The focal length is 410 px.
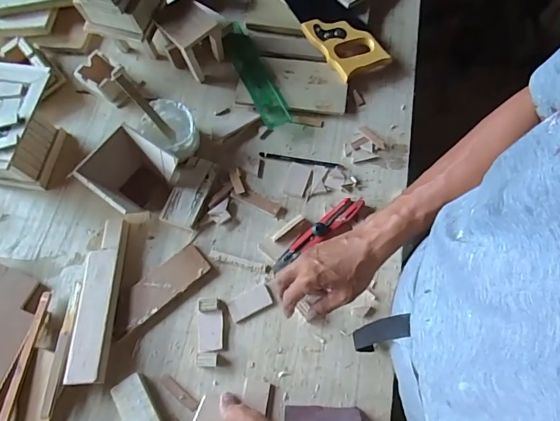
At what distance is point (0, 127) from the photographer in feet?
2.007

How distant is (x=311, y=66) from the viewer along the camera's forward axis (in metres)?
0.741

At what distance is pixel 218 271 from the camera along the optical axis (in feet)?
2.072

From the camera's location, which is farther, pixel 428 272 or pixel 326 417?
pixel 326 417

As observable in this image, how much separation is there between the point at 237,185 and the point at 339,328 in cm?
27.5

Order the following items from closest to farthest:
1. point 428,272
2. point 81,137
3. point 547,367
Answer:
point 547,367 < point 428,272 < point 81,137

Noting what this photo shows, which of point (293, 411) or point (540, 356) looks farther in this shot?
point (293, 411)

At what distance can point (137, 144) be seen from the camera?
0.669 metres

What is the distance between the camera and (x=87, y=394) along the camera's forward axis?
0.576 meters

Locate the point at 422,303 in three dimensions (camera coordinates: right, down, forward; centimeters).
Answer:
(12.6, 8.2, 35.0)

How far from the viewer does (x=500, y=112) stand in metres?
0.395

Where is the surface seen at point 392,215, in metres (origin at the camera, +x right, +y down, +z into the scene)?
(0.127, 0.005, 0.452)

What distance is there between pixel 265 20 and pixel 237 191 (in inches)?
14.18

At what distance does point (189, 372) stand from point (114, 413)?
4.27 inches

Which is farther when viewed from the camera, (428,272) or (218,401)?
(218,401)

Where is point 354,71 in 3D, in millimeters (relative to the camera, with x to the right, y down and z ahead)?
(133, -246, 716)

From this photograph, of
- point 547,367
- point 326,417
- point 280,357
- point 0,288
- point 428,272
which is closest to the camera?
point 547,367

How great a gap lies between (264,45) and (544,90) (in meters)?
0.538

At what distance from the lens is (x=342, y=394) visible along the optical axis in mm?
546

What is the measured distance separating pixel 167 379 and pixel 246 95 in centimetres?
47.1

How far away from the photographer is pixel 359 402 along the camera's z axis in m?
0.540

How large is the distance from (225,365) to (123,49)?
0.617m

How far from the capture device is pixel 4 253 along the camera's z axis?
68.5 centimetres
